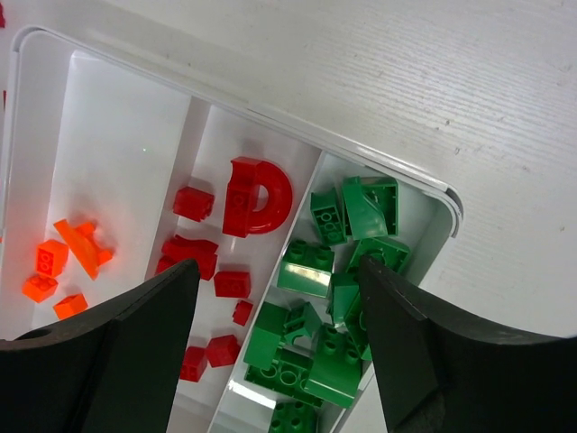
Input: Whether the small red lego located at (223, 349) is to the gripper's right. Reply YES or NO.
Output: NO
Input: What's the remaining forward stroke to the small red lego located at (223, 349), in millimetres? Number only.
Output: 15
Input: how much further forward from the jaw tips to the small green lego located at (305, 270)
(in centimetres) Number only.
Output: 3.4
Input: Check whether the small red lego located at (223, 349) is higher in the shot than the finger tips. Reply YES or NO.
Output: NO
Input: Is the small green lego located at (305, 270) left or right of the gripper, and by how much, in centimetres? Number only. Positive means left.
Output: -1.4
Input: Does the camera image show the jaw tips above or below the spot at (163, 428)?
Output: above
